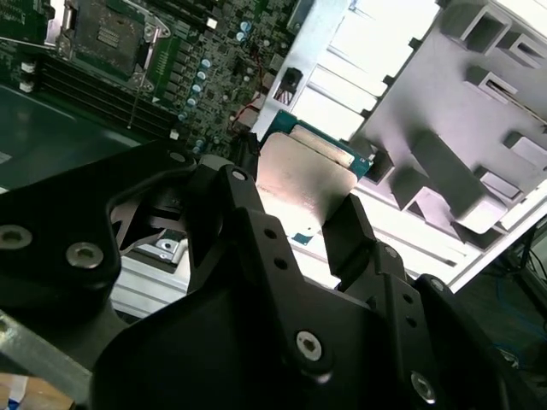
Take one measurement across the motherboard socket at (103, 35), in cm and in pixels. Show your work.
Physical size ≈ 6.0 cm
Edge pixels: (74, 28), (138, 45)
Size in the image = √((138 - 74)² + (45 - 28)²) = 66 px
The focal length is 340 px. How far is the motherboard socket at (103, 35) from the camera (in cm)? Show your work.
Depth = focal length · physical size / size in the image = 340 · 6.0 / 66 = 30.9 cm
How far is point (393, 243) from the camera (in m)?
0.454
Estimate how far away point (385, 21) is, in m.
0.315
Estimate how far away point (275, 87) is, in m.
0.187
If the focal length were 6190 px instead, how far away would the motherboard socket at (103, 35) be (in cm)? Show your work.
Depth = focal length · physical size / size in the image = 6190 · 6.0 / 66 = 562.7 cm
